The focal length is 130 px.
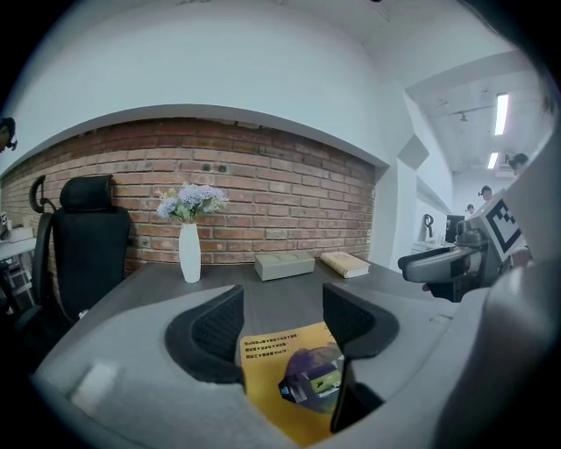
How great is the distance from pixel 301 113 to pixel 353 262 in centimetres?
74.3

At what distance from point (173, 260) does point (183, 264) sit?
0.209m

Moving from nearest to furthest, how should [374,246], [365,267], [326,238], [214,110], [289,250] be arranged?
[214,110] → [365,267] → [289,250] → [326,238] → [374,246]

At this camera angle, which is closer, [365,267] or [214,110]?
[214,110]

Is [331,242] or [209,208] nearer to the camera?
[209,208]

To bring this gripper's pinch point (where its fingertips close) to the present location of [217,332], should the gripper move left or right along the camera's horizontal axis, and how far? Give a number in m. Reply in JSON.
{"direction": "left", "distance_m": 0.045}

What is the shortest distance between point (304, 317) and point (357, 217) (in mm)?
779

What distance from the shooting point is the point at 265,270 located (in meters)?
0.469

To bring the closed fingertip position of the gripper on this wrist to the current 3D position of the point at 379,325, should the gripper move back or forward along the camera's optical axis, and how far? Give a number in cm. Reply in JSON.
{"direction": "back", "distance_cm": 7.5}

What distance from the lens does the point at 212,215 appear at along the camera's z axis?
54.9 cm

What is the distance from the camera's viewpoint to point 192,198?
342mm

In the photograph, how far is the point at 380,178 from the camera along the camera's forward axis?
2.813ft

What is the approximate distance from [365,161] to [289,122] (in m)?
0.682

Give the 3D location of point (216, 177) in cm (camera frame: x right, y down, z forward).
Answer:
(-29.8, -20.0, 53.8)

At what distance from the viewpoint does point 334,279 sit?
0.513 m

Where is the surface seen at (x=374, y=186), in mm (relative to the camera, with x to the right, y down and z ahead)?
(729, -286, 910)

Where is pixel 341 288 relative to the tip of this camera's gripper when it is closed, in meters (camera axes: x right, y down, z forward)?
(0.029, -0.011, -0.035)

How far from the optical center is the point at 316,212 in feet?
2.414

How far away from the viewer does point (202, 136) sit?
1.601 feet

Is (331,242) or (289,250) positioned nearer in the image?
(289,250)

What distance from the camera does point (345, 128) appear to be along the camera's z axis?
1.934 ft

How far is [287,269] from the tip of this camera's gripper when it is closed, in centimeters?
42.6

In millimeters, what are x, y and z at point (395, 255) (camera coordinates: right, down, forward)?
(835, 248, 790)

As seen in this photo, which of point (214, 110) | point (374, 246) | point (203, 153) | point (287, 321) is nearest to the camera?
point (287, 321)

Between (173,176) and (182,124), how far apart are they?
10.04 inches

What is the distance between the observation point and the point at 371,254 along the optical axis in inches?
36.58

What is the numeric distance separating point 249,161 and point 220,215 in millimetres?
283
